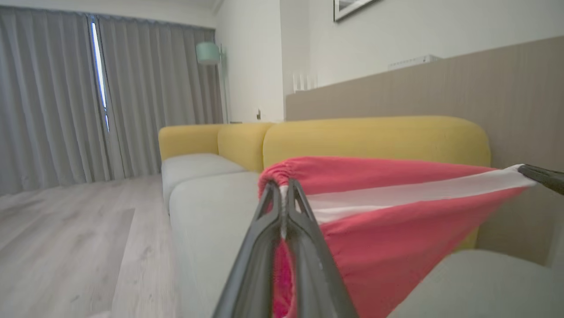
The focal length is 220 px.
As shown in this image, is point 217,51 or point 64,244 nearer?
point 64,244

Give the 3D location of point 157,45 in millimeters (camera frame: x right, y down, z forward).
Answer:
(-1665, -1651, 2821)

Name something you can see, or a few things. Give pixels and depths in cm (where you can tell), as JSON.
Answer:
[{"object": "red garment", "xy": [396, 229]}, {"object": "grey sofa seat", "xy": [207, 211], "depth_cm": 80.6}]

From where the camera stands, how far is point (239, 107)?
2688mm

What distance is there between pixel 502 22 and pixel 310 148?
918 millimetres

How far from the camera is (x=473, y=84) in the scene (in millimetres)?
709

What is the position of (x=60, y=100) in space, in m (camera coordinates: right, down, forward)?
(-2.603, -0.799, 2.401)

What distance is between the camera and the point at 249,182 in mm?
1172

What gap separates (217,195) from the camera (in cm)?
95.7

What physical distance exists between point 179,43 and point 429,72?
322.4cm

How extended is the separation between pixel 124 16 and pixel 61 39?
2.460 feet

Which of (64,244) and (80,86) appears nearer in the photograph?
(64,244)

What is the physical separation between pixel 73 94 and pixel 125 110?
551 millimetres

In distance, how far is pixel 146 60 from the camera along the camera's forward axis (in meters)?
2.778

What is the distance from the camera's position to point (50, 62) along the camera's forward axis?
7.502ft

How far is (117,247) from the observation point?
1.218 m

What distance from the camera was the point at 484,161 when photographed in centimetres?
63.8

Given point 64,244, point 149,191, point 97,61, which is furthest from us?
point 97,61
